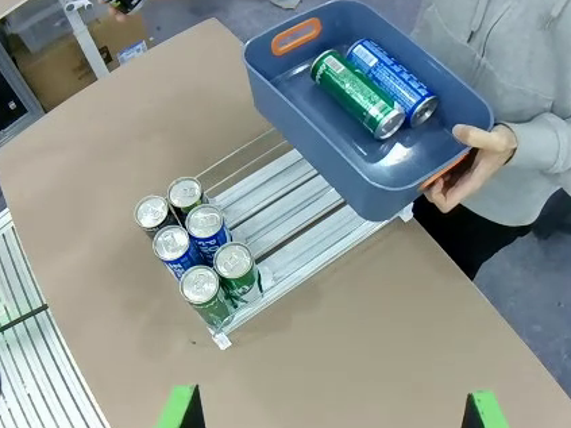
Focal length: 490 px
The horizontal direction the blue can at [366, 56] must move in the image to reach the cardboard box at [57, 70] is left.
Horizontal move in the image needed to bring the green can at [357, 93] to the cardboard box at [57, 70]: left.
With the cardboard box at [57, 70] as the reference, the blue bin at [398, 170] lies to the right in the picture.
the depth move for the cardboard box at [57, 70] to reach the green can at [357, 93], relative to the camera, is closer
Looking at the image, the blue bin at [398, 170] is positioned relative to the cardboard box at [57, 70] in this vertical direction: down.
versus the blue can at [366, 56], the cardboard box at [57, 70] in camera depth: farther
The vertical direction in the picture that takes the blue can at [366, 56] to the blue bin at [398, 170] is down.
